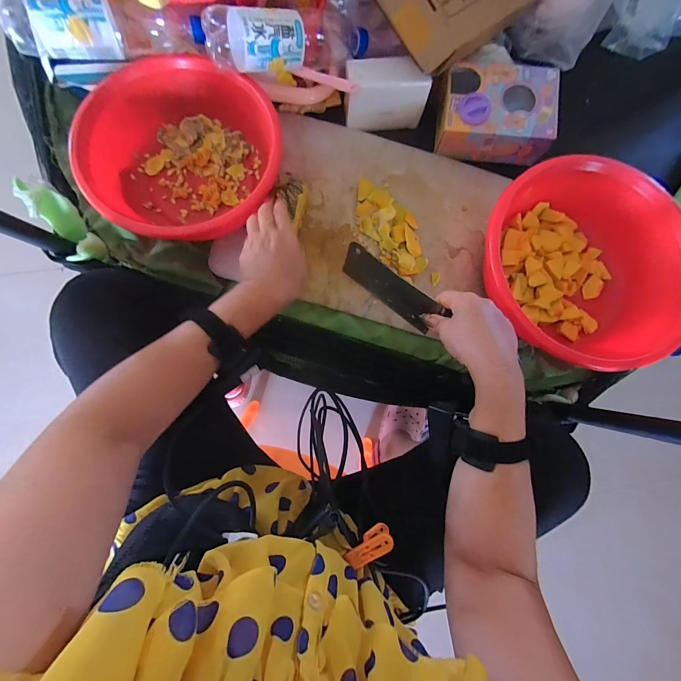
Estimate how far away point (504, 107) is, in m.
0.503
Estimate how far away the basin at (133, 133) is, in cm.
47.7
